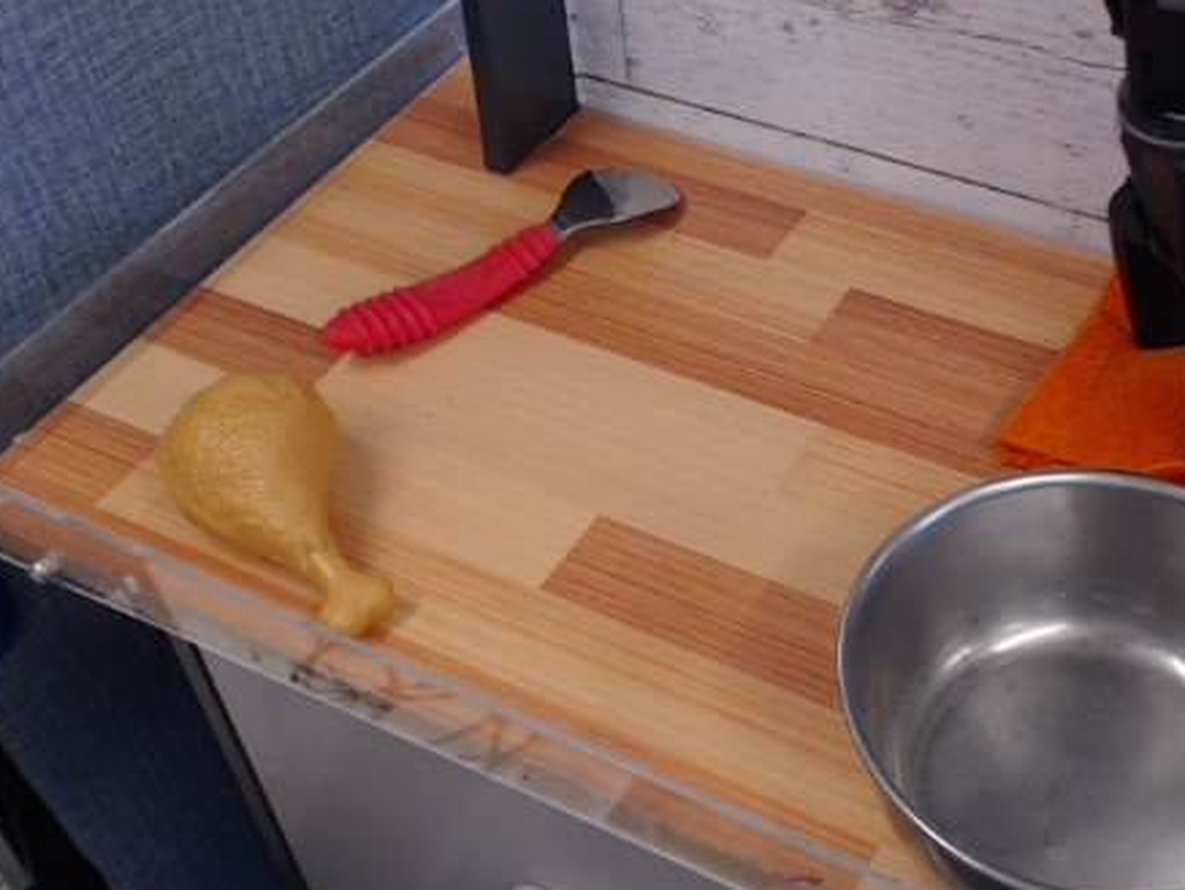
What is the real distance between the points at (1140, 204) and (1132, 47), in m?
0.082
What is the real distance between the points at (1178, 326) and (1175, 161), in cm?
10.1
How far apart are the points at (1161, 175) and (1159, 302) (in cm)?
7.4
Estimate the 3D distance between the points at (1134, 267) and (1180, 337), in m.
0.035
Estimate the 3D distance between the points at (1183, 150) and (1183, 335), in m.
0.109
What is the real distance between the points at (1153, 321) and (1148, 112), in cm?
10.5
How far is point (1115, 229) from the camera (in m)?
0.483
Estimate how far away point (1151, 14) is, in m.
0.392
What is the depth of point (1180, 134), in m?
0.401
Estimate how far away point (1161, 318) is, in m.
0.500
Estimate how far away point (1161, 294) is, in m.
0.494
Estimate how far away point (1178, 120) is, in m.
0.403
